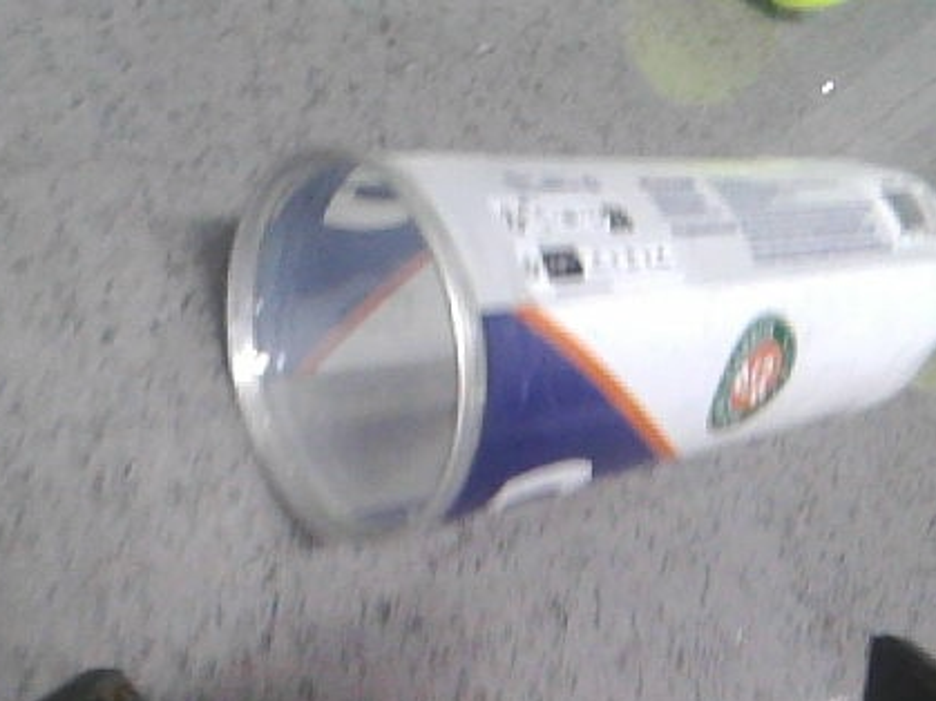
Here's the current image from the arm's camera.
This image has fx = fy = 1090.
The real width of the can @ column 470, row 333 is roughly 0.068 m.
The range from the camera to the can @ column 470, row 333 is 0.186 m.
